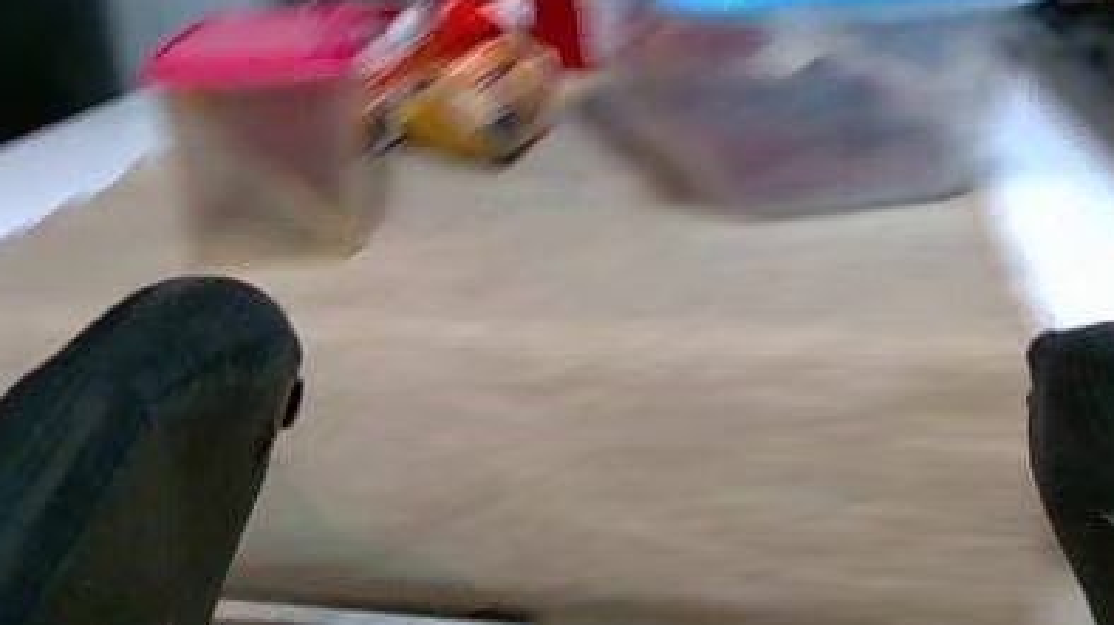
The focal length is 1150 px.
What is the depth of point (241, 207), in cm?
35.7
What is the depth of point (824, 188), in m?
0.374
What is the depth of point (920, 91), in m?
0.364
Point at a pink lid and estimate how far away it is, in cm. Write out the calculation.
Location: (179, 60)
Edges: (155, 49), (375, 36)
Span in the image = √((375 − 155)² + (49 − 36)²) = 220 px
Real span ≈ 7.0 cm
Distance = focal length × real span / span in the image = 1150 × 7.0 / 220 = 36.6 cm
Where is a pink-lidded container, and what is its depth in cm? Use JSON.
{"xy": [278, 168], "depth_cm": 35.1}
